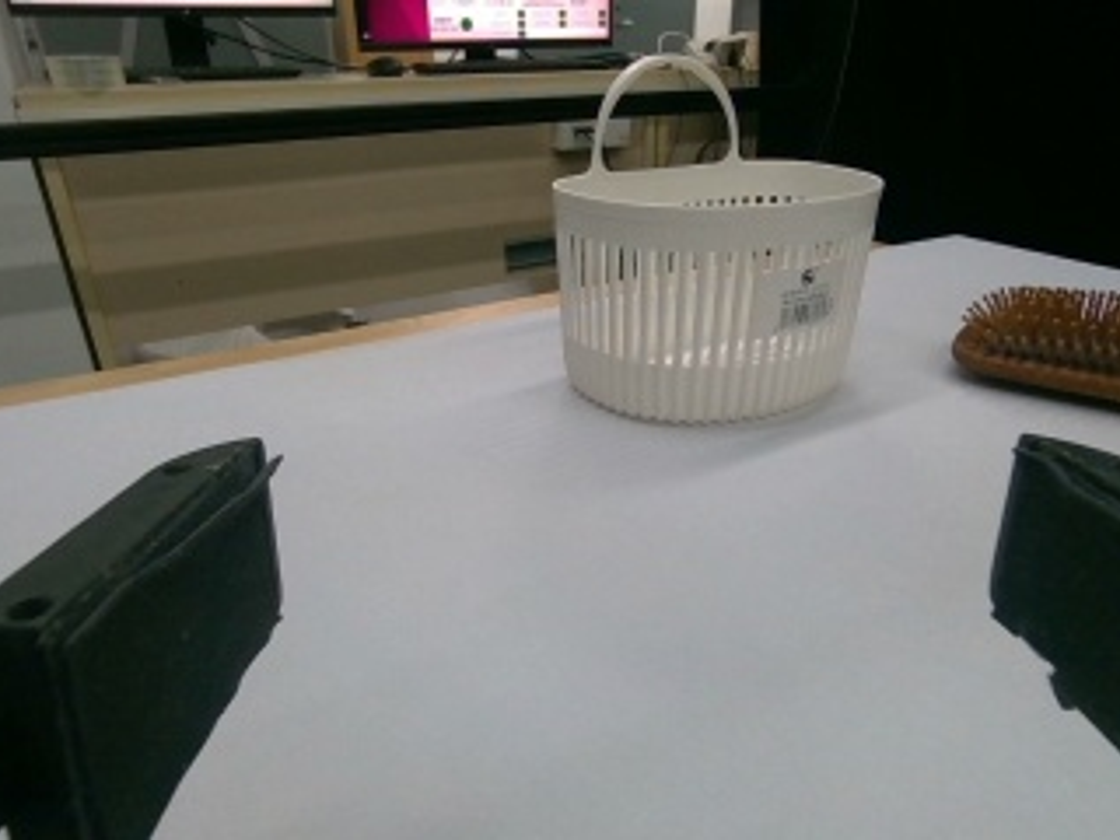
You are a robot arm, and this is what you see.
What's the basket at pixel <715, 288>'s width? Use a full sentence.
From the image, the width of the basket at pixel <715, 288> is estimated at 142 millimetres.
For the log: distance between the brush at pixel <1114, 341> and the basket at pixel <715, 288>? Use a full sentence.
Between the brush at pixel <1114, 341> and the basket at pixel <715, 288>, the distance is 204 millimetres.
